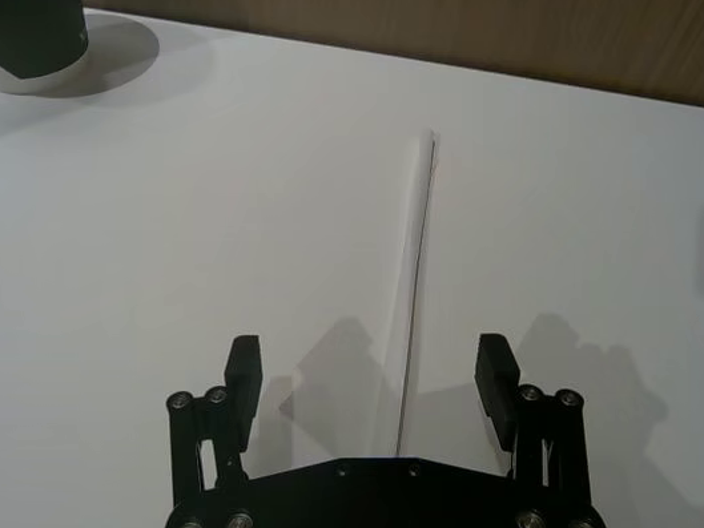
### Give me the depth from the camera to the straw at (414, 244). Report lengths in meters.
~0.252 meters

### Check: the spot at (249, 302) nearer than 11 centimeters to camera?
nope

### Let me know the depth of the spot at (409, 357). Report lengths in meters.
~0.216 meters

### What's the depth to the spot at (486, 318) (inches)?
~9.2 inches

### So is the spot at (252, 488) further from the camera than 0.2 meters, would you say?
nope

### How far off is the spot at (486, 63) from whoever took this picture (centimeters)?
~34.4 centimeters

